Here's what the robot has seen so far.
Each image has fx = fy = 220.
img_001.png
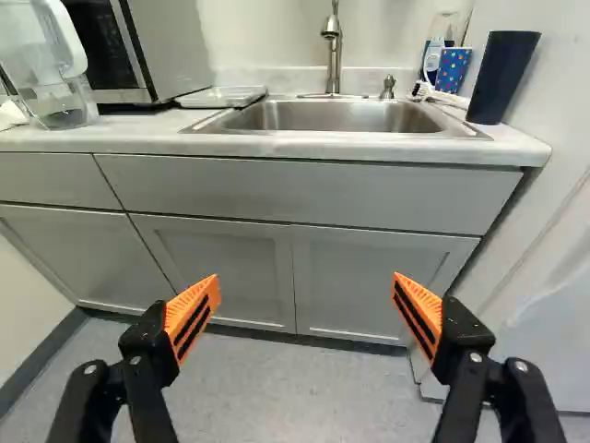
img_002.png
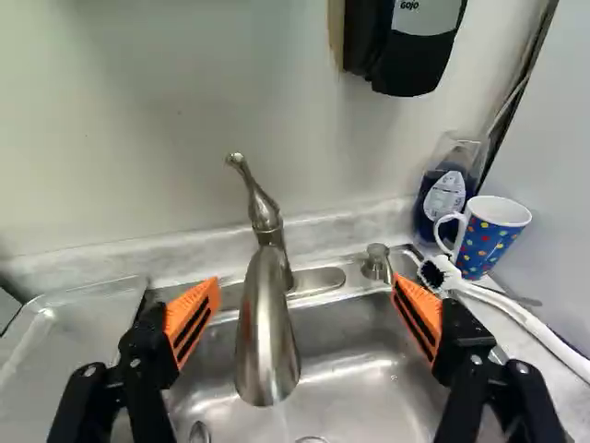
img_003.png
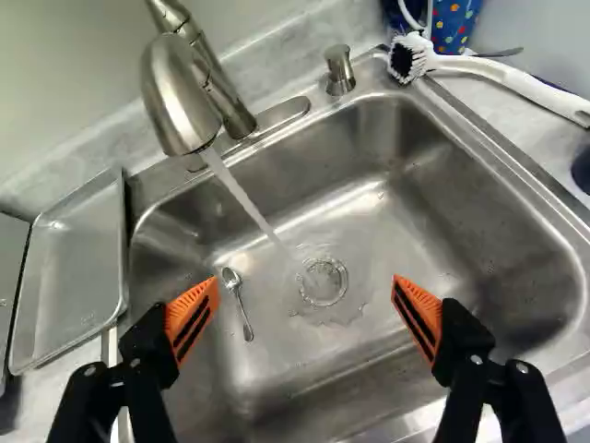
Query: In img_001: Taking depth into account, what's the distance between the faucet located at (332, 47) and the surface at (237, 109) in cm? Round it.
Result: 36 cm
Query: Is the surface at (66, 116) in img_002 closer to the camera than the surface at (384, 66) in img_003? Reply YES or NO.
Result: YES
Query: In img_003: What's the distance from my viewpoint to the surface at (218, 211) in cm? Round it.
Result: 46 cm
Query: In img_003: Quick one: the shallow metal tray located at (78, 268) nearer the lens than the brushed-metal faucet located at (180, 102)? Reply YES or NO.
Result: NO
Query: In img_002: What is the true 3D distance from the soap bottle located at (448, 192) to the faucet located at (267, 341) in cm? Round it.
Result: 40 cm
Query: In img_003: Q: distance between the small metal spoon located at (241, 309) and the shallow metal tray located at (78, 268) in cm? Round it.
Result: 30 cm
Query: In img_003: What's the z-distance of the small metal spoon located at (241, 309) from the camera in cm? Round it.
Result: 50 cm
